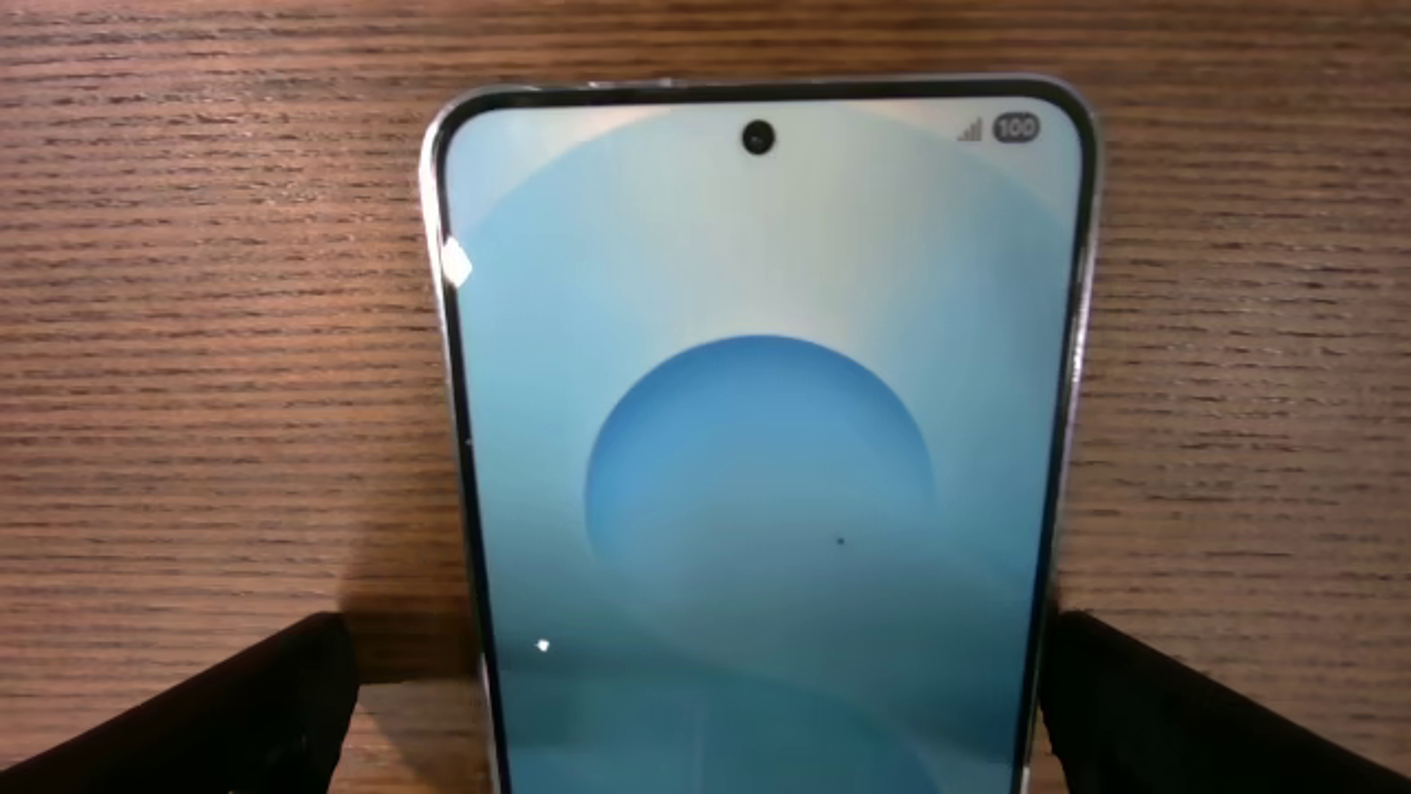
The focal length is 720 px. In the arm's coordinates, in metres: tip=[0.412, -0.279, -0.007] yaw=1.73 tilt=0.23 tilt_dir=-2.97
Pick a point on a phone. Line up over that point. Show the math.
Phone: pixel (761, 267)
Spot straight below the gripper: (699, 652)
Error right in the image: about 0.006 m
Error up in the image: about 0.051 m
Image right, in the arm's axes = (cos(yaw), sin(yaw)) = (cos(1.73), sin(1.73)) = (-0.159, 0.987)
Image up, in the arm's axes = (-sin(yaw), cos(yaw)) = (-0.987, -0.159)
Move = error right * image right + error up * image up = 0.006 * (-0.159, 0.987) + 0.051 * (-0.987, -0.159) = (-0.051, -0.002) m
Target = tip + move = (0.412, -0.279) + (-0.051, -0.002) = (0.361, -0.281) m
Distance to move = sqrt((-0.051)^2 + (-0.002)^2) = 0.051 m
Already lined up (within 0.02 m)? 0.051 >= 0.02, so no
